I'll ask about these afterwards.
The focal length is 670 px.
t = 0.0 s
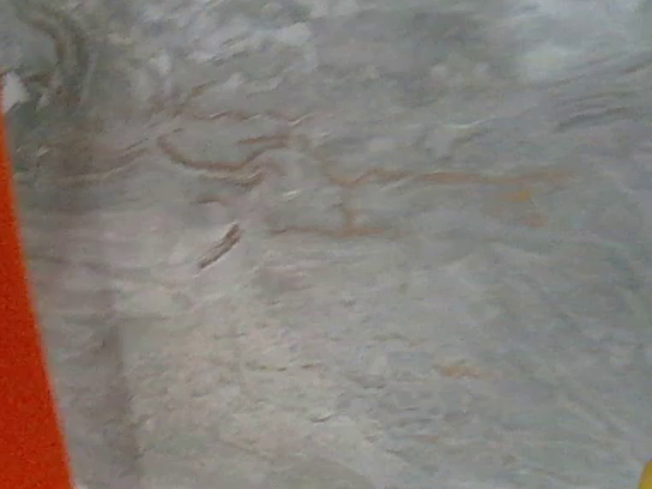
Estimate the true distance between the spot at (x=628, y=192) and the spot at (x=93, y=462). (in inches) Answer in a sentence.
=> Measured point to point, the spot at (x=628, y=192) and the spot at (x=93, y=462) are 9.1 in apart.
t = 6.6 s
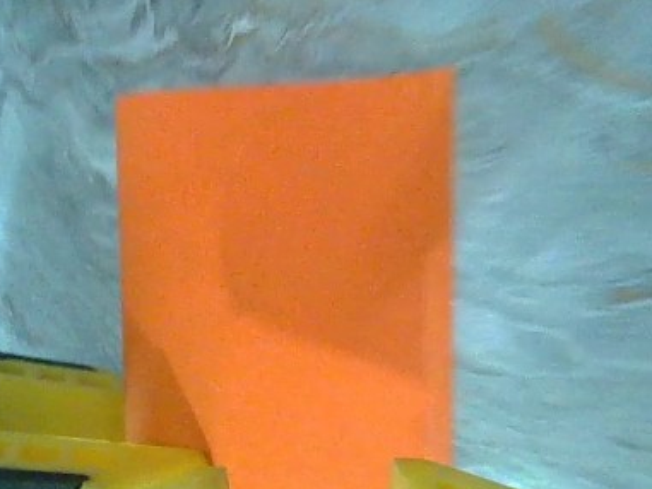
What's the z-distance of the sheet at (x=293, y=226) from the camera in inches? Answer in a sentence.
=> Looking through the camera, the sheet at (x=293, y=226) is about 6.0 in away.
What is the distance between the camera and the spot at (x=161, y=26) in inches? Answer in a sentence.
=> Along the camera's viewing axis, the spot at (x=161, y=26) is 7.5 in out.
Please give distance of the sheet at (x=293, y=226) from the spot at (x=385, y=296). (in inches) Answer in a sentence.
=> From the sheet at (x=293, y=226) to the spot at (x=385, y=296) it is 1.1 in.
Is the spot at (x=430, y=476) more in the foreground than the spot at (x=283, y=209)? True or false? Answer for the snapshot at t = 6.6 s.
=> True.
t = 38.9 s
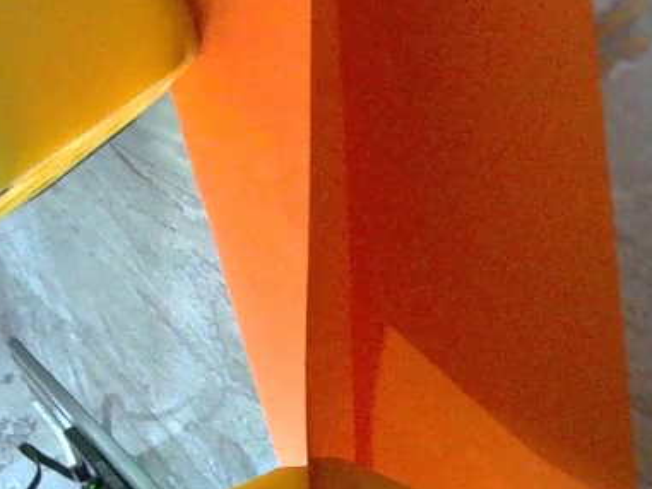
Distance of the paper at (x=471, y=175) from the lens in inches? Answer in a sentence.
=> The distance between the camera and the paper at (x=471, y=175) comes out to 3.4 in.
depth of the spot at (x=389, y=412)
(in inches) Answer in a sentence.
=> The z-distance from the camera to the spot at (x=389, y=412) is 4.9 in.
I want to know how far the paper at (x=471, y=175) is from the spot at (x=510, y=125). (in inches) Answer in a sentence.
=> The segment joining the paper at (x=471, y=175) and the spot at (x=510, y=125) has a length of 0.4 in.
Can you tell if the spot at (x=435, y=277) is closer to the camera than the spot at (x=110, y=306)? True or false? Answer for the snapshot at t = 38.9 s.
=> True.
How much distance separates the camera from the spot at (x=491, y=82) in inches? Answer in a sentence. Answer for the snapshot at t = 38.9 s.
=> In camera coordinates, the spot at (x=491, y=82) has a depth of 3.1 in.
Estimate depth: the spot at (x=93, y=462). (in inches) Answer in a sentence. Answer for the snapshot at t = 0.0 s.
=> The z-distance from the camera to the spot at (x=93, y=462) is 10.9 in.
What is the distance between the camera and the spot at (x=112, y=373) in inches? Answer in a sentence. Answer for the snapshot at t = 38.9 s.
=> Looking through the camera, the spot at (x=112, y=373) is about 12.5 in away.
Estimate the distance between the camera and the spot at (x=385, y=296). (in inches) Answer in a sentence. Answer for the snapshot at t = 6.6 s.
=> The photo places the spot at (x=385, y=296) at a depth of 5.6 in.
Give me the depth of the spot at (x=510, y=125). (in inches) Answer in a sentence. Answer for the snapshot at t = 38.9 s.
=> The spot at (x=510, y=125) lies at roughly 3.1 in from the camera.
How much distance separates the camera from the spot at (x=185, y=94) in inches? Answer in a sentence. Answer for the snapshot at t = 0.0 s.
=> The range from the camera to the spot at (x=185, y=94) is 9.2 in.
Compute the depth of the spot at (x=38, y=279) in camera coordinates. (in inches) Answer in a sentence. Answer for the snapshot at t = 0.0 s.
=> From where the picture was taken, the spot at (x=38, y=279) is about 11.6 in away.
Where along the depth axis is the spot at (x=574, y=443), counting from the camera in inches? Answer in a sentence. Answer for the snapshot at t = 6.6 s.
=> From the lens, the spot at (x=574, y=443) is about 4.8 in away.
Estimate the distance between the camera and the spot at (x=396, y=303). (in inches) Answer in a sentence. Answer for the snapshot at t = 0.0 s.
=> The scene depth at the spot at (x=396, y=303) is 7.4 in.
